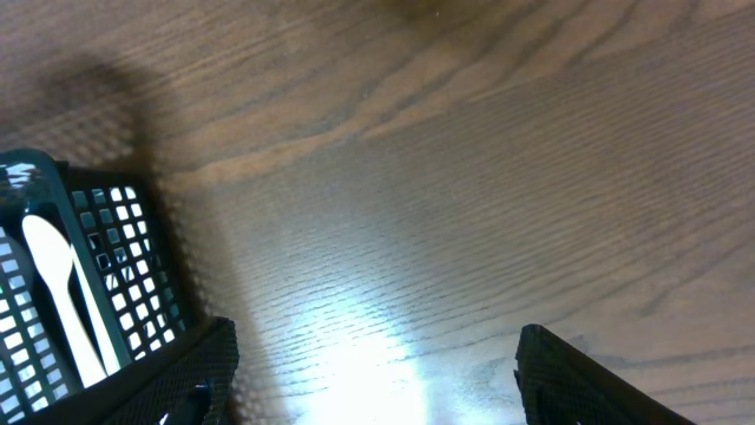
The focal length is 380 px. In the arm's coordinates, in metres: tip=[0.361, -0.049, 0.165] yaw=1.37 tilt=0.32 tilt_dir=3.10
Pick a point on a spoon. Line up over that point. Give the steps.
Spoon: pixel (48, 243)
Spot straight below the gripper: (388, 233)
Error right in the picture ≈ -0.242 m
Error up in the picture ≈ -0.010 m
Picture right, in the arm's axes = (cos(yaw), sin(yaw)) = (cos(1.37), sin(1.37)) = (0.199, 0.980)
Picture up, in the arm's axes = (-sin(yaw), cos(yaw)) = (-0.980, 0.199)
Move = error right * picture right + error up * picture up = -0.242 * (0.199, 0.980) + (-0.010) * (-0.980, 0.199) = (-0.038, -0.239) m
Target = tip + move = (0.361, -0.049) + (-0.038, -0.239) = (0.323, -0.288) m
Distance to move = sqrt((-0.038)^2 + (-0.239)^2) = 0.242 m
Lined up before moving (within 0.02 m)? 0.242 >= 0.02, so no
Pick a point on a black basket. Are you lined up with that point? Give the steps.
Black basket: pixel (96, 204)
Spot straight below the gripper: (388, 233)
Error right in the picture ≈ -0.166 m
Error up in the picture ≈ 0.023 m
Picture right, in the arm's axes = (cos(yaw), sin(yaw)) = (cos(1.37), sin(1.37)) = (0.199, 0.980)
Picture up, in the arm's axes = (-sin(yaw), cos(yaw)) = (-0.980, 0.199)
Move = error right * picture right + error up * picture up = -0.166 * (0.199, 0.980) + 0.023 * (-0.980, 0.199) = (-0.056, -0.158) m
Target = tip + move = (0.361, -0.049) + (-0.056, -0.158) = (0.305, -0.207) m
Distance to move = sqrt((-0.056)^2 + (-0.158)^2) = 0.168 m
Lined up (within 0.02 m)? 0.168 >= 0.02, so no
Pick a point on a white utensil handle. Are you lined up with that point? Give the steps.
White utensil handle: pixel (85, 355)
Spot straight below the gripper: (388, 233)
Error right in the picture ≈ -0.224 m
Error up in the picture ≈ -0.096 m
Picture right, in the arm's axes = (cos(yaw), sin(yaw)) = (cos(1.37), sin(1.37)) = (0.199, 0.980)
Picture up, in the arm's axes = (-sin(yaw), cos(yaw)) = (-0.980, 0.199)
Move = error right * picture right + error up * picture up = -0.224 * (0.199, 0.980) + (-0.096) * (-0.980, 0.199) = (0.050, -0.239) m
Target = tip + move = (0.361, -0.049) + (0.050, -0.239) = (0.411, -0.288) m
Distance to move = sqrt(0.050^2 + (-0.239)^2) = 0.244 m
Lined up (within 0.02 m)? 0.244 >= 0.02, so no
